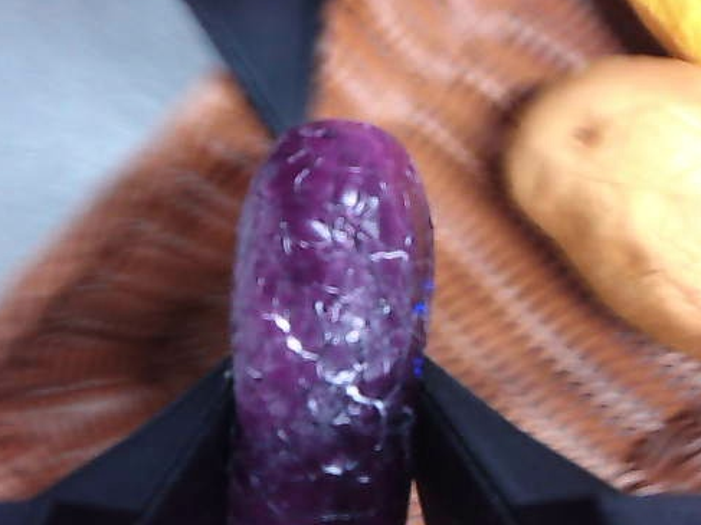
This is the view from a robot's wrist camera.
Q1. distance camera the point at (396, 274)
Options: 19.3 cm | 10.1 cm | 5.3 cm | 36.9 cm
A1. 10.1 cm

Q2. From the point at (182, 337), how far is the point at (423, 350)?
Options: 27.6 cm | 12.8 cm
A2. 12.8 cm

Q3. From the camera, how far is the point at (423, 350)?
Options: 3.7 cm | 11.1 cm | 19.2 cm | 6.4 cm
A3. 11.1 cm

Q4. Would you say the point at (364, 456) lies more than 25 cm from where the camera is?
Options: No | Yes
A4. No

